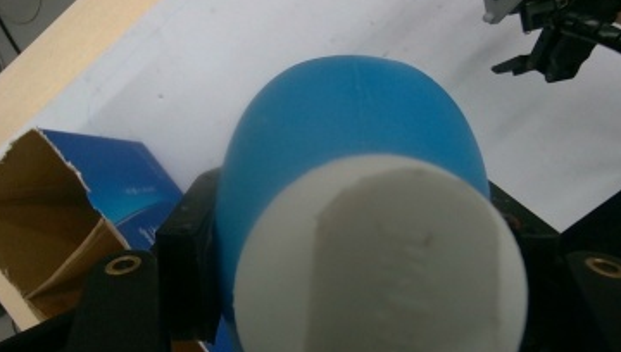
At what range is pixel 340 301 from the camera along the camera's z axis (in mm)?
55

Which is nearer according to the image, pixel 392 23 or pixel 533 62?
pixel 533 62

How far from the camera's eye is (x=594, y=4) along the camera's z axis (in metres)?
0.236

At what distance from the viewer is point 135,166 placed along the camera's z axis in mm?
397

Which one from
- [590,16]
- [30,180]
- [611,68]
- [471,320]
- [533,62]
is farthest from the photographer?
[611,68]

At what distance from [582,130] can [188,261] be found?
0.469 meters

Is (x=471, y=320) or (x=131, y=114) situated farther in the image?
(x=131, y=114)

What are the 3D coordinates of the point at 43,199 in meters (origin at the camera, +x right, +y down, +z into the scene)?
(-0.284, 0.025, 0.390)

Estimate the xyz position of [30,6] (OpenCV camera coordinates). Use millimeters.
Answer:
(-949, -575, 1223)

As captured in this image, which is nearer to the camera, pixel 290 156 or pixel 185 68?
pixel 290 156

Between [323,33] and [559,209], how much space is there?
330mm

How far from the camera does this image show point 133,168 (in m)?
0.390

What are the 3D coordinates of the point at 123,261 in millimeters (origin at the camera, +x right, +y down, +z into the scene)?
(-35, 16, 70)

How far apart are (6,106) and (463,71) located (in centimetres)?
58.4

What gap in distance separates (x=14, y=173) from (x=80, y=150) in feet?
0.211

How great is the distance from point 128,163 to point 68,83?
0.178m

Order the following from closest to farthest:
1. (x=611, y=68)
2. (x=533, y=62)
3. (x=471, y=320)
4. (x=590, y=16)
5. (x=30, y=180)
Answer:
(x=471, y=320), (x=590, y=16), (x=533, y=62), (x=30, y=180), (x=611, y=68)

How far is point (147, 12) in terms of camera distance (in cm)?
45.0

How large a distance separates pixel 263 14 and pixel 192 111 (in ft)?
0.468

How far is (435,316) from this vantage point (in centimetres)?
5.6

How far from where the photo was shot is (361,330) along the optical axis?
0.180 feet

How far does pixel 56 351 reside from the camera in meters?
0.065

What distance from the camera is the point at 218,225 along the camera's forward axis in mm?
80
